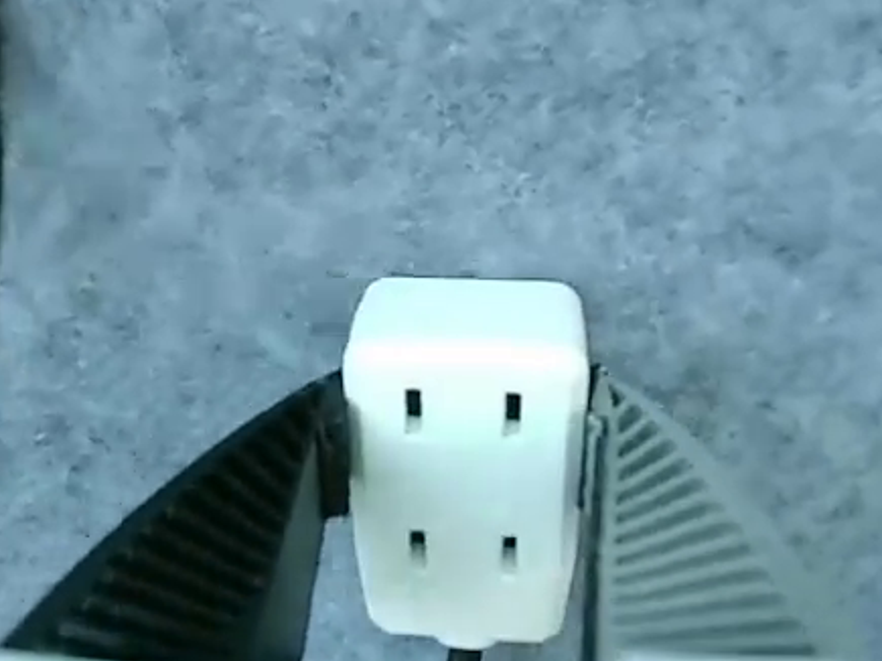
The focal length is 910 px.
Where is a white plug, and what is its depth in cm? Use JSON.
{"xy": [465, 374], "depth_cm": 11.2}
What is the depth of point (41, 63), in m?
0.110
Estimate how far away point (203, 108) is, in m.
0.113
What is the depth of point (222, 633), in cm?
8.7
